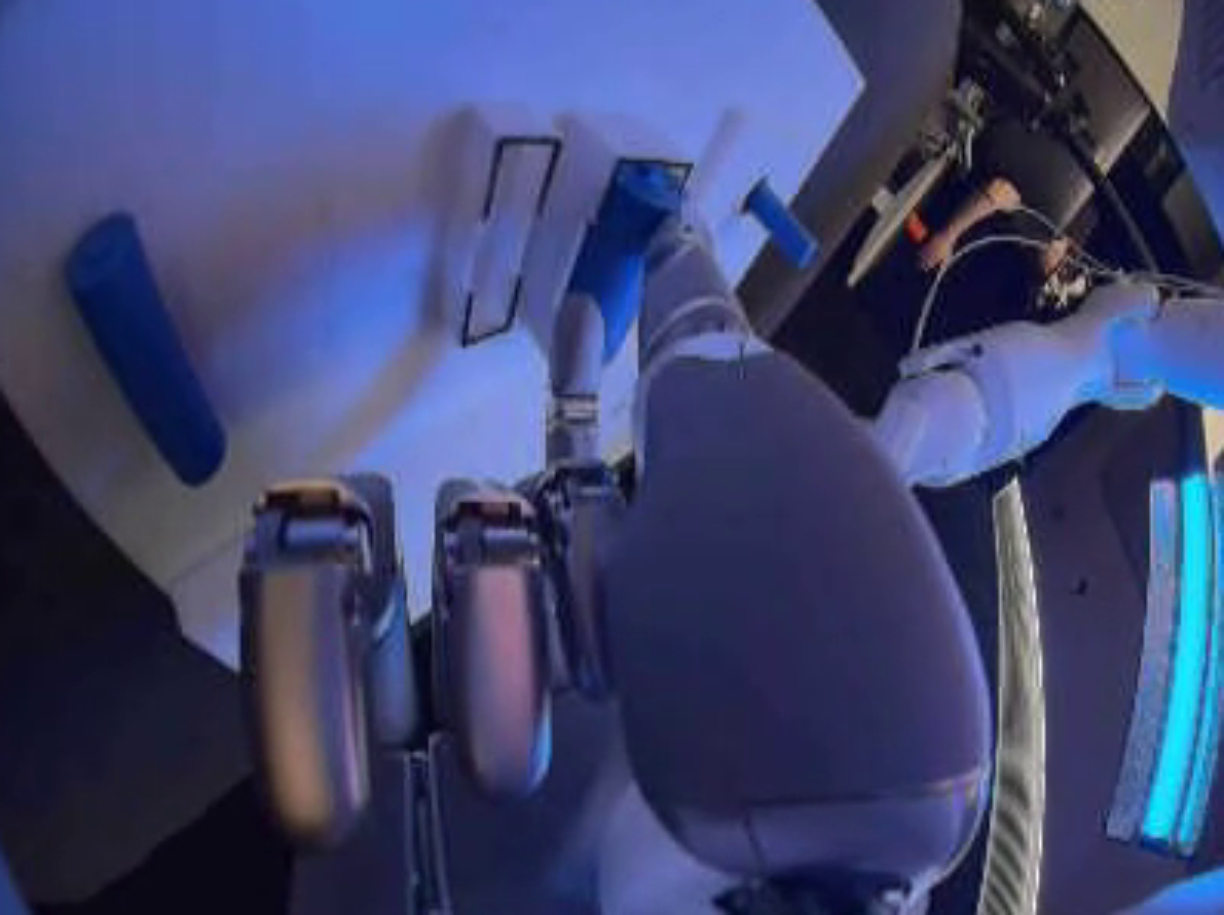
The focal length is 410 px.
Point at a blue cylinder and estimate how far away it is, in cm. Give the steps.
Pixel: (766, 207)
Edge pixels: (753, 192), (810, 261)
Apparent size = √((810 - 753)² + (261 - 192)²) = 89 px
True size ≈ 4.3 cm
Distance = focal length · true size / apparent size = 410 · 4.3 / 89 = 19.8 cm
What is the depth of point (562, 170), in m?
0.099
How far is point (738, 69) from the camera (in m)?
0.135
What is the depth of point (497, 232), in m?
0.099
